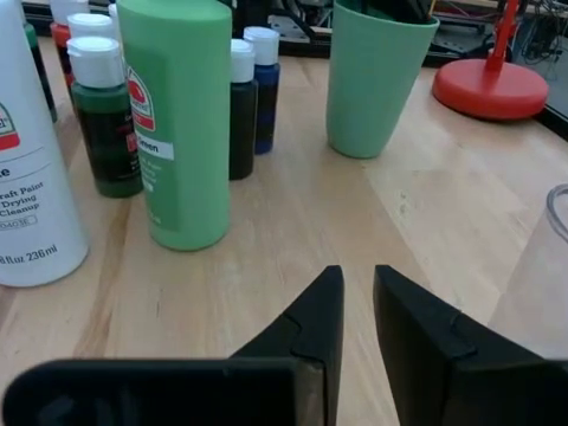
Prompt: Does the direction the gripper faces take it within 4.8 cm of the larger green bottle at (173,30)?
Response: nope

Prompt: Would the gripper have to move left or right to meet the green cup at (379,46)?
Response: right

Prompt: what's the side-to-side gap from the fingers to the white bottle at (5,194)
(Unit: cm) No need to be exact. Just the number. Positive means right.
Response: -15

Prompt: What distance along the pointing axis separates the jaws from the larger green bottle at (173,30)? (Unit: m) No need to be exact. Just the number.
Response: 0.08

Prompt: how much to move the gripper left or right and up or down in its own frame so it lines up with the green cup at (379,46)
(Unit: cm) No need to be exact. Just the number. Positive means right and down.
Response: (3, -7)

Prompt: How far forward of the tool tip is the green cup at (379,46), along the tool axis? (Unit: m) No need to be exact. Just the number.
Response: 0.21

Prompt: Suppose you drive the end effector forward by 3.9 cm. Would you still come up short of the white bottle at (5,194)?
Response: yep

